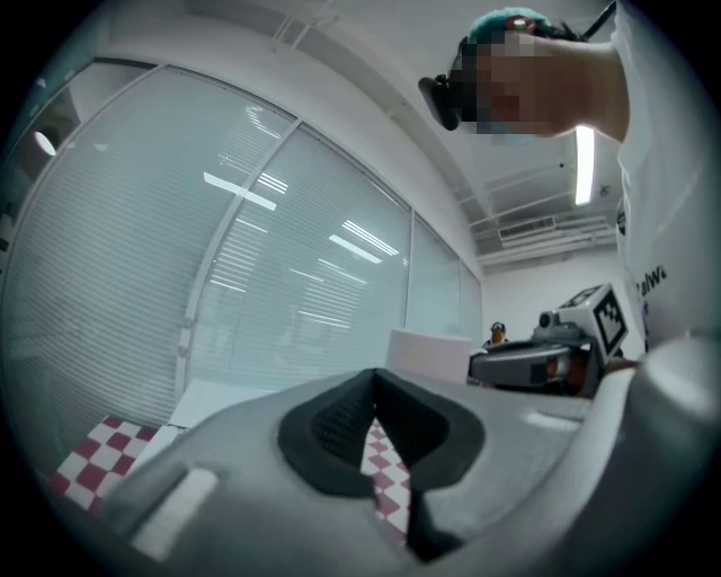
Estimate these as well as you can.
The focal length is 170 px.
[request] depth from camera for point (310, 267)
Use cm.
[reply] approximately 97.2 centimetres
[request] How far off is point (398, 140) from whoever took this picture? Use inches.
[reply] approximately 74.7 inches
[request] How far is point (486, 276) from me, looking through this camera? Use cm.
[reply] approximately 363.5 centimetres
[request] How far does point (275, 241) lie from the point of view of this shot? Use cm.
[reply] approximately 85.0 centimetres
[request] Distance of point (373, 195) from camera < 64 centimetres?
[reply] no
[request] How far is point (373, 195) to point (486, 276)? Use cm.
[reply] approximately 369.8 centimetres
